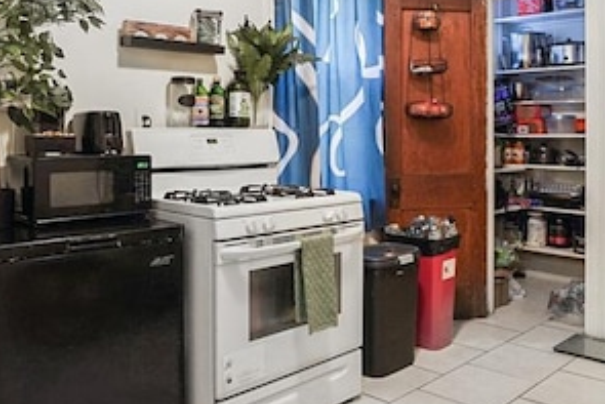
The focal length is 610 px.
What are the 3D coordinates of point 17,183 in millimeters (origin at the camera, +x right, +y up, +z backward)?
(-1060, 83, -2507)

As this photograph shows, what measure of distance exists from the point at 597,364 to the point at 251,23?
268 centimetres

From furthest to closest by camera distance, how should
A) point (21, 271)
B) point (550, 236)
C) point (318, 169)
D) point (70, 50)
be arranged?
point (550, 236) > point (318, 169) > point (70, 50) > point (21, 271)

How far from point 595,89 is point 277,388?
2.53 m

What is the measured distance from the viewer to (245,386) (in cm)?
261

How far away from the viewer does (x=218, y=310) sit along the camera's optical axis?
8.23ft

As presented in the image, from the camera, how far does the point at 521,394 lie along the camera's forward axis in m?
2.96

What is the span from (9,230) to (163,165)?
2.48 ft

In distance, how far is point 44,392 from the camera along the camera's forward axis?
88.8 inches

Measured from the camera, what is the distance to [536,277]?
5232 millimetres

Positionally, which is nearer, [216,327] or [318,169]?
[216,327]

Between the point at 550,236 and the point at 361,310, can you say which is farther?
the point at 550,236

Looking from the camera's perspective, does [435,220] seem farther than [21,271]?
Yes

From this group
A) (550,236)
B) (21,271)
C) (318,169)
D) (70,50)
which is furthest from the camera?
(550,236)

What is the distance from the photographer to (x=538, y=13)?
15.6ft

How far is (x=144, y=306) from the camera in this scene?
2469mm

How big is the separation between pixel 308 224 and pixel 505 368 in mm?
1441

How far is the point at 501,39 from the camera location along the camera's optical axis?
5269 mm

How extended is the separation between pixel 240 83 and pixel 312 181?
2.41ft

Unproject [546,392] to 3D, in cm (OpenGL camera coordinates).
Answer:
(121, -93, -297)

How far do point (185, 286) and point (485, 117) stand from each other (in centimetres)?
239

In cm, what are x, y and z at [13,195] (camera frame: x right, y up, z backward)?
(-103, 3, -240)

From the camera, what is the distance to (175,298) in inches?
101
